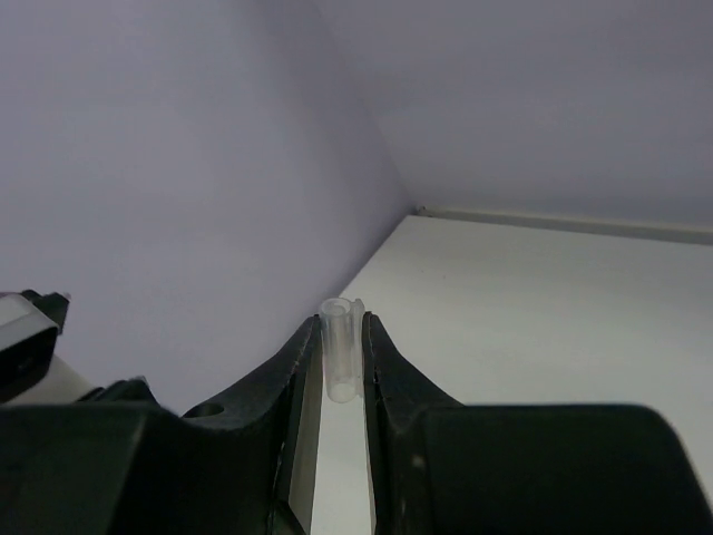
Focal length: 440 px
**Please identify which of the spot at (x=472, y=347) and the spot at (x=324, y=249) is nearest the camera.**
The spot at (x=472, y=347).

**Pick the nearer of the spot at (x=476, y=472) and the spot at (x=625, y=119).**
The spot at (x=476, y=472).

**Depth of the spot at (x=603, y=138) from the viewer in cm?**
58.0 centimeters.

